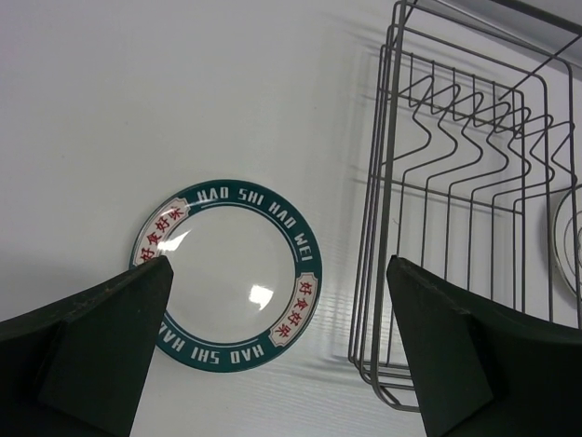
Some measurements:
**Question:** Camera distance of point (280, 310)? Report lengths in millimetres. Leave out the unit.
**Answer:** 358

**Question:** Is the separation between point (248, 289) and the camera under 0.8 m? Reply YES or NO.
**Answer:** YES

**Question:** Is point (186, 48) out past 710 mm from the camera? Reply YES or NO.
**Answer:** NO

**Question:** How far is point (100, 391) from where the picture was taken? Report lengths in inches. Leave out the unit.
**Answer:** 3.8

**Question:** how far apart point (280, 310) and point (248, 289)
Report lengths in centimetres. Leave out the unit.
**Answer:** 3.8

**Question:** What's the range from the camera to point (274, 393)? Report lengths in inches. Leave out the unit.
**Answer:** 13.5

